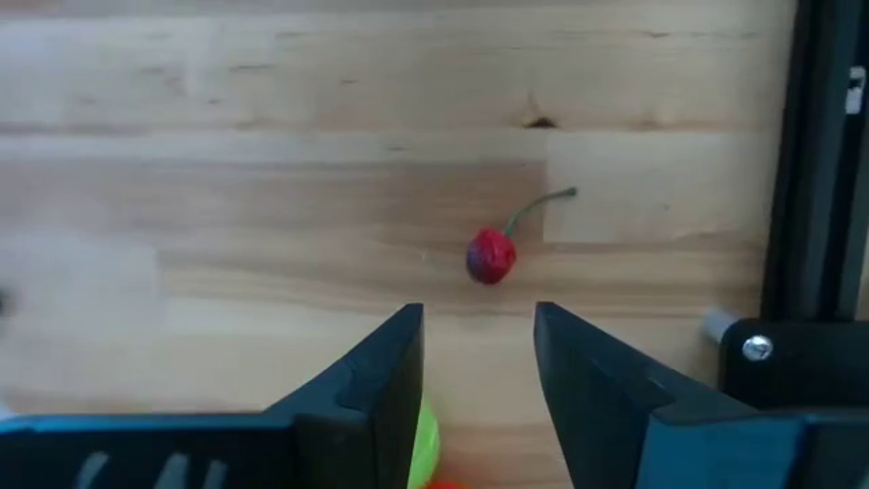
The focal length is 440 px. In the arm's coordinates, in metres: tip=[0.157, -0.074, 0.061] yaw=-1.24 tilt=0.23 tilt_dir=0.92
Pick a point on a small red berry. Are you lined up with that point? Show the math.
Small red berry: at (490, 258)
Spot straight below the gripper: (493, 265)
Error right in the image ≈ -0.001 m
Error up in the image ≈ 0.003 m
Image right, in the arm's axes = (cos(yaw), sin(yaw)) = (cos(-1.24), sin(-1.24)) = (0.325, -0.946)
Image up, in the arm's axes = (-sin(yaw), cos(yaw)) = (0.946, 0.325)
Move = error right × image right + error up × image up = -0.001 × (0.325, -0.946) + 0.003 × (0.946, 0.325) = (0.003, 0.002) m
Target = tip + move = (0.157, -0.074) + (0.003, 0.002) = (0.160, -0.072) m
Distance to move = √(0.003² + 0.002²) = 0.004 m
Lined up (within 0.02 m)? 0.004 < 0.02, so yes
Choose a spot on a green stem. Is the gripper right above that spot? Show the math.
Green stem: at (568, 192)
Spot straight below the gripper: (493, 265)
Error right in the image ≈ 0.029 m
Error up in the image ≈ 0.029 m
Image right, in the arm's axes = (cos(yaw), sin(yaw)) = (cos(-1.24), sin(-1.24)) = (0.325, -0.946)
Image up, in the arm's axes = (-sin(yaw), cos(yaw)) = (0.946, 0.325)
Move = error right × image right + error up × image up = 0.029 × (0.325, -0.946) + 0.029 × (0.946, 0.325) = (0.037, -0.018) m
Target = tip + move = (0.157, -0.074) + (0.037, -0.018) = (0.194, -0.092) m
Distance to move = √(0.037² + (-0.018)²) = 0.041 m
Lined up (within 0.02 m)? 0.041 ≥ 0.02, so no
